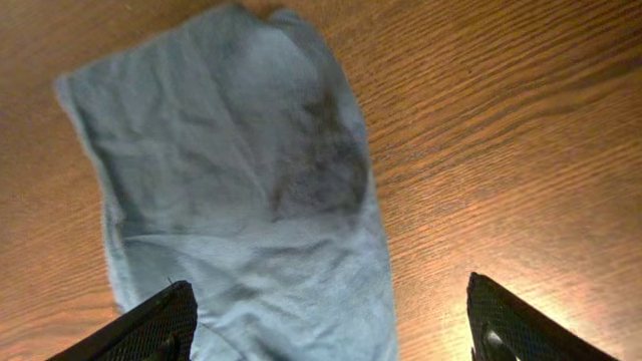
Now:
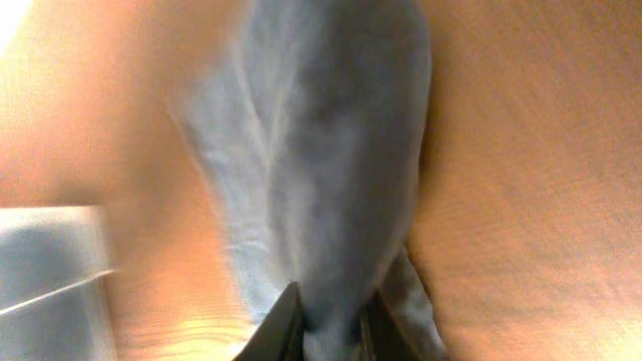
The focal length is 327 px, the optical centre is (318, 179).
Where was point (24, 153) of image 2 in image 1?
out of view
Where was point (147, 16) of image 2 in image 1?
out of view
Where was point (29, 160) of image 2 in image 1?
out of view
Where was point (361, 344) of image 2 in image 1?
on the gripper
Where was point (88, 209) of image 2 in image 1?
out of view
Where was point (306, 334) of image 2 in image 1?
on the gripper
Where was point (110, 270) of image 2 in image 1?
out of view
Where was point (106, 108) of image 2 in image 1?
out of view
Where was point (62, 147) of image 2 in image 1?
out of view
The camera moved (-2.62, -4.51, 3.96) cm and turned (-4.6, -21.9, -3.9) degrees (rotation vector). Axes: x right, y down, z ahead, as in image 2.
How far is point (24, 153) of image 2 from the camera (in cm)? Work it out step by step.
Match in image 1: out of view, so can't triangulate
Estimated depth ≈ 40.5 cm
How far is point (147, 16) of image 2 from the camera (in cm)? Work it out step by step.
Match in image 1: out of view, so can't triangulate
Estimated depth ≈ 25.6 cm
